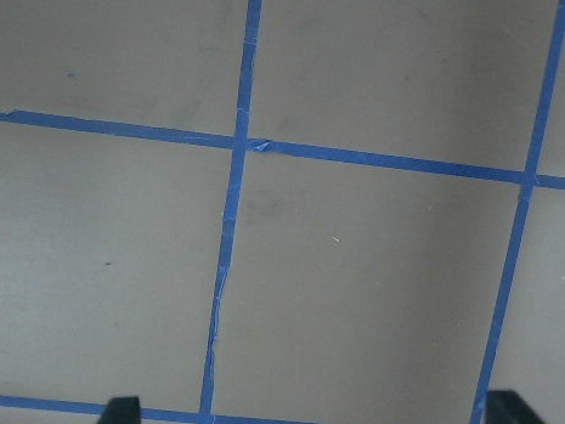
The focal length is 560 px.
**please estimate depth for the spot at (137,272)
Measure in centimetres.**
45.4

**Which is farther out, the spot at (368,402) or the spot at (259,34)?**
spot at (368,402)

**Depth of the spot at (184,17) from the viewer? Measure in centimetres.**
41.9

